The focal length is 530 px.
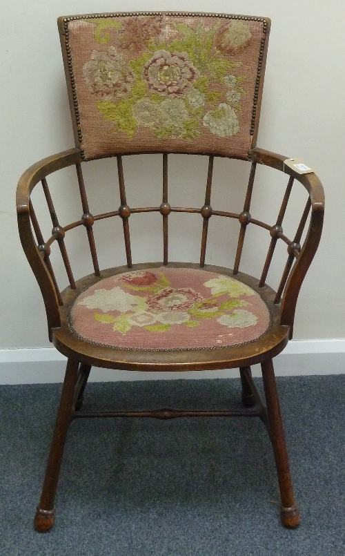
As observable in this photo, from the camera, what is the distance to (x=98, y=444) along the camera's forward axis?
1284mm

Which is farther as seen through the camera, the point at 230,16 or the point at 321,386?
the point at 321,386

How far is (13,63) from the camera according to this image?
118 cm

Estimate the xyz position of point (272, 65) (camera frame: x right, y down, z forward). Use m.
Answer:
(0.23, -0.49, 1.20)

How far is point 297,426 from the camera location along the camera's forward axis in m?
1.34

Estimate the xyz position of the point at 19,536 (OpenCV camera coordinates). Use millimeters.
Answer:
(-307, 518, 1054)

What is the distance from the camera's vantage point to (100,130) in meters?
1.11

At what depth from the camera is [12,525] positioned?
107 centimetres

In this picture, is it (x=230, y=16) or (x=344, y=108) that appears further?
(x=344, y=108)

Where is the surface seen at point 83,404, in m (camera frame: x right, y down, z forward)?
(-0.24, 0.34, 1.41)

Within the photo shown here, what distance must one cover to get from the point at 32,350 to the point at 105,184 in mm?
520

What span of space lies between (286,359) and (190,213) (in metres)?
0.53

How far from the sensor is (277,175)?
4.28ft

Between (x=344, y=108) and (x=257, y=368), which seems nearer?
(x=344, y=108)

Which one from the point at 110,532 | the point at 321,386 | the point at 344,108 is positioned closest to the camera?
the point at 110,532

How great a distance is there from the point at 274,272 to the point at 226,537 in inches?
26.3

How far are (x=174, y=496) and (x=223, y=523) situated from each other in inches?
4.8

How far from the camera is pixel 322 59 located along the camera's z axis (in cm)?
120

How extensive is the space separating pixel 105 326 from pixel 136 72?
21.0 inches

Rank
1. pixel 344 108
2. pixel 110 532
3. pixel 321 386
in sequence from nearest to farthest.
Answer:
1. pixel 110 532
2. pixel 344 108
3. pixel 321 386

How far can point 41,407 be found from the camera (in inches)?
55.1

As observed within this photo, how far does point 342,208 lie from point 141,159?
1.75ft

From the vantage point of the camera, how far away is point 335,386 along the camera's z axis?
1488mm
